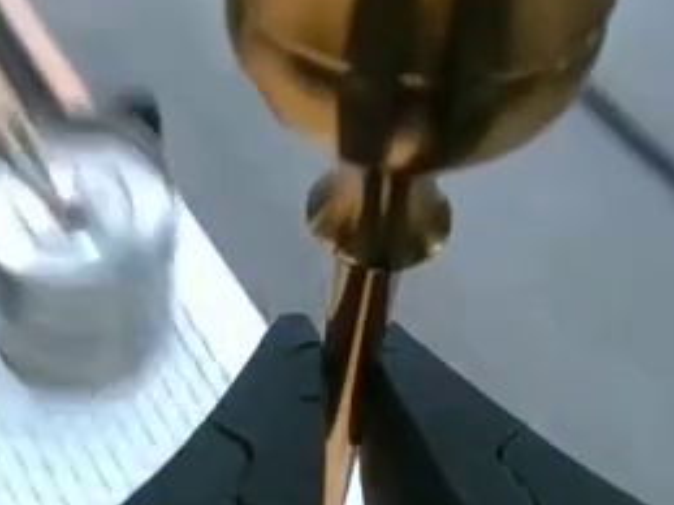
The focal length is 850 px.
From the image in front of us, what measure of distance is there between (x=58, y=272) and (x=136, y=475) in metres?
0.10

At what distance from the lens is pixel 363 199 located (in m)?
0.08

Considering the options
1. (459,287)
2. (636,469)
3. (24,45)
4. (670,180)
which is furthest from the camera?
(670,180)

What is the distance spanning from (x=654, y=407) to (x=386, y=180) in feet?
5.19

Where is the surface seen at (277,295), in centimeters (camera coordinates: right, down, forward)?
(-10.7, 7.3, 146.3)

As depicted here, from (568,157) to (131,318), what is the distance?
1711 millimetres

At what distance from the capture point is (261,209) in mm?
1568

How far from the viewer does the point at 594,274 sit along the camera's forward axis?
1.70m

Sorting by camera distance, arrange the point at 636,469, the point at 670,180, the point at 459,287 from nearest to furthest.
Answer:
the point at 636,469 < the point at 459,287 < the point at 670,180

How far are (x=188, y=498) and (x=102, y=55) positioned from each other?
1.80 meters

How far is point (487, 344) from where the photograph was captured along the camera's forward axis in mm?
1542

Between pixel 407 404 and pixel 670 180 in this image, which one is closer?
pixel 407 404

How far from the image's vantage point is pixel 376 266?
0.09m

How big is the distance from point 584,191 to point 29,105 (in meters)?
1.44

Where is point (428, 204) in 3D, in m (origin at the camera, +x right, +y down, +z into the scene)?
(0.009, -0.005, 0.085)

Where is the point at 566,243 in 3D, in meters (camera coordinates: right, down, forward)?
(0.452, -0.021, 1.737)

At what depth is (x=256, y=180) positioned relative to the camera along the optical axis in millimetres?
1611

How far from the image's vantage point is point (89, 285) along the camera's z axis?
0.27 metres

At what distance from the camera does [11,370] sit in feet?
1.10

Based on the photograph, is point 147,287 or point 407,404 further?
point 147,287

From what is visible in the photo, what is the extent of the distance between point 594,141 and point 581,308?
1.596 feet

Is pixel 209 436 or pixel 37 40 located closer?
pixel 209 436

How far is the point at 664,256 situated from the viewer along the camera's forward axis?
1763 mm
